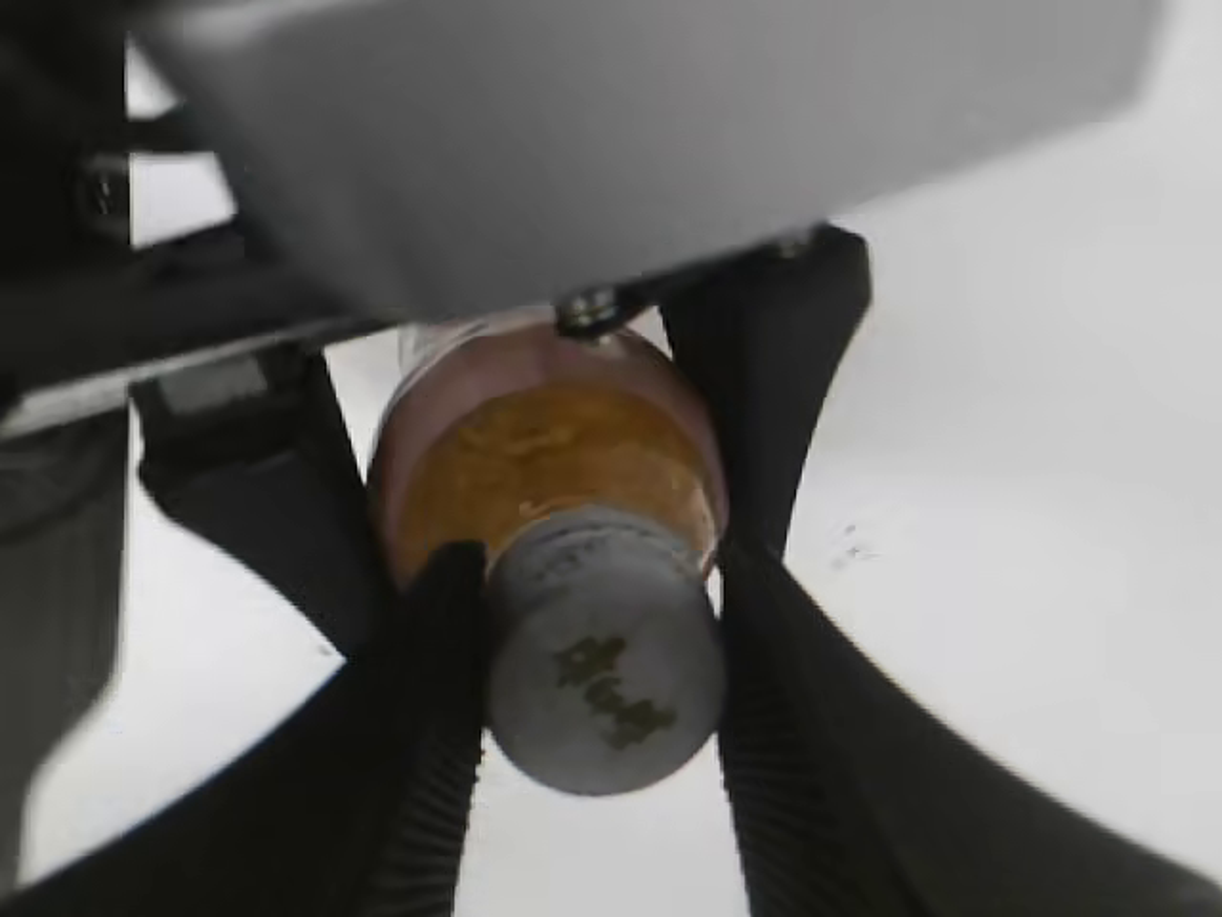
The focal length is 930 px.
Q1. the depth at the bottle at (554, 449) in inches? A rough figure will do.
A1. The range from the camera to the bottle at (554, 449) is 5 in.

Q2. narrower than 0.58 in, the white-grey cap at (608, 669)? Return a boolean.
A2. False

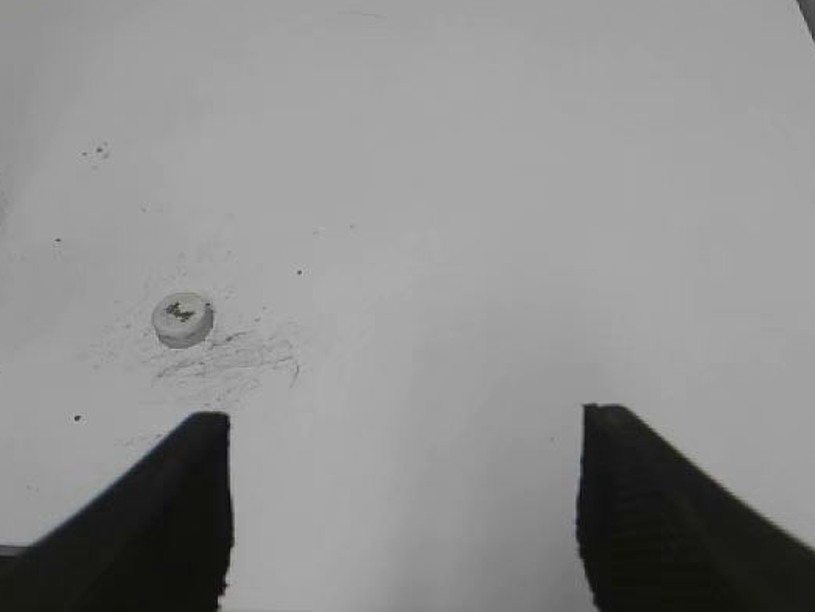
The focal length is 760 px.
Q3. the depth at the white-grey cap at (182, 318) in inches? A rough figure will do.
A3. The range from the camera to the white-grey cap at (182, 318) is 16 in.

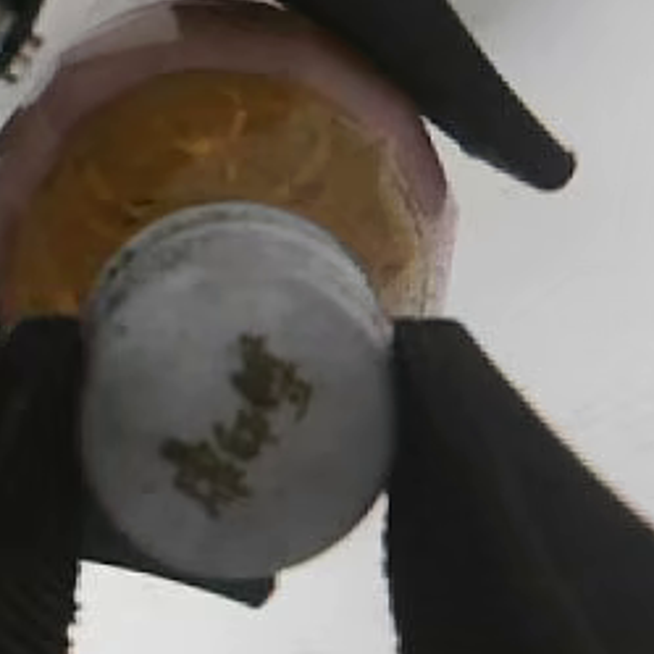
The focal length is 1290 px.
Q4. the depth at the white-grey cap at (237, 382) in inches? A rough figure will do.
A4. The range from the camera to the white-grey cap at (237, 382) is 4 in.

